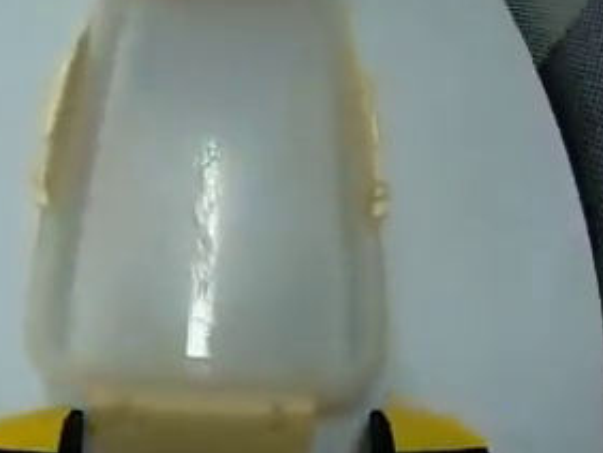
How much distance separates the camera from the point at <43, 276>?
131 mm
How much distance separates the camera from the point at <366, 255>?
153 mm
How much distance separates the camera from the point at <236, 362>?
133 mm
How much distance separates the camera from the point at <497, 261>?
161 mm
How much distance separates the camera from the point at <524, 248>?
165 mm
How much distance separates the camera from the point at <82, 208>?
142 mm
What is the depth value of the point at <43, 80>?
158 mm
How far would I have to move to get from the point at <236, 362> to the point at <82, 208> in a straight line?
73 mm
